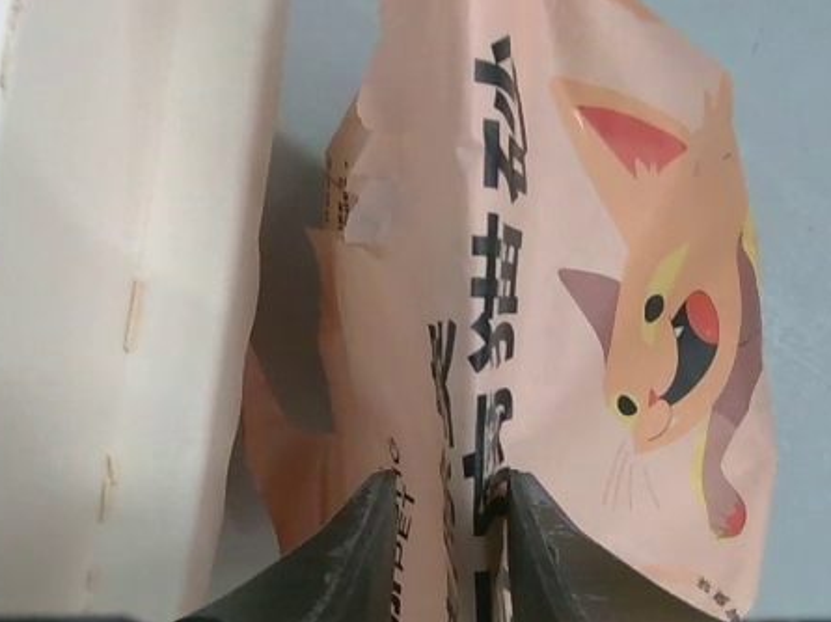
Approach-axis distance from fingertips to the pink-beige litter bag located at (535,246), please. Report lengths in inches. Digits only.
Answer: 1.4
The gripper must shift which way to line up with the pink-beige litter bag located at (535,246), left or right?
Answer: right
